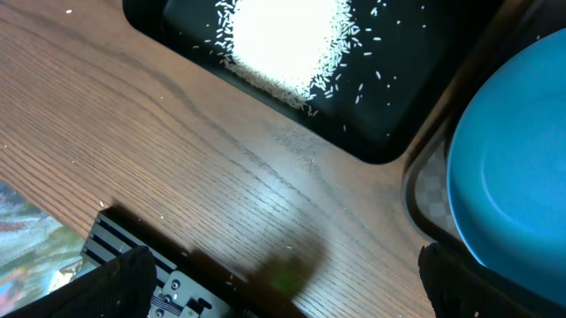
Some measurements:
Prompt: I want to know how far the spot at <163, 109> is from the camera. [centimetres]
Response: 30 centimetres from the camera.

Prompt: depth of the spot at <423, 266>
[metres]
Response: 0.09 metres from the camera.

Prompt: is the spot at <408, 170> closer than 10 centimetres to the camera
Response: No

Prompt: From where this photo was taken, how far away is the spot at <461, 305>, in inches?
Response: Maybe 3 inches.

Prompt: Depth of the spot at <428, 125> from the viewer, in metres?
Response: That's 0.24 metres.

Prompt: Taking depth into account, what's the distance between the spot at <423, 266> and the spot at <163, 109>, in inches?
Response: My estimate is 11 inches.

